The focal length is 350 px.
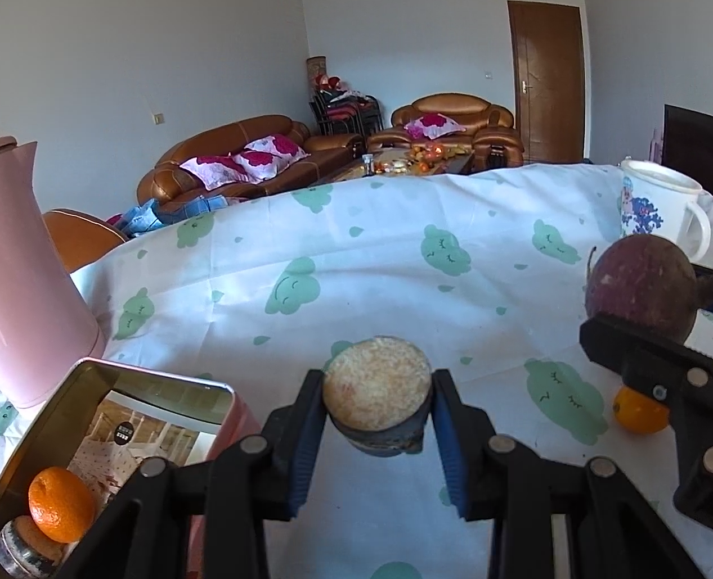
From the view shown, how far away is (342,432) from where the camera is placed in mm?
101

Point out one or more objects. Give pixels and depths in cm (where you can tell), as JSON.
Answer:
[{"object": "open tin box", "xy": [16, 470]}, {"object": "tablecloth", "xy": [388, 256], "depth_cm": 32.1}, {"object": "tangerine", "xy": [61, 503]}]

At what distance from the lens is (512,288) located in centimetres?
26.0

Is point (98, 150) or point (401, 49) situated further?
point (401, 49)

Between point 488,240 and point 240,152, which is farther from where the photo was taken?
point 240,152

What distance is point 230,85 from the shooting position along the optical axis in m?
2.80

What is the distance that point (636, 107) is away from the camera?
6.351 ft

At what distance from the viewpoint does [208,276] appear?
1.024 ft

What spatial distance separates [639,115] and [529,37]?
1.73 metres

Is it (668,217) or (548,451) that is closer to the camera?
(548,451)

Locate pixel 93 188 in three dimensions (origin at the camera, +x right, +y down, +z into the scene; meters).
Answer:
(-1.850, -0.705, 1.810)

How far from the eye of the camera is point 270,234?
33.0cm

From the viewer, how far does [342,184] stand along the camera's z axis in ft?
1.15

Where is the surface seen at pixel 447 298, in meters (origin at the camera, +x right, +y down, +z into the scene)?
(0.070, 0.007, 0.259)

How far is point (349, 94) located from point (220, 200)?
114.64 inches

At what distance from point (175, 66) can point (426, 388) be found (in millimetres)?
3249

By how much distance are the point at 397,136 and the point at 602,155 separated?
2.30 m

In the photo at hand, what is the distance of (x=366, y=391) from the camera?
10.3cm
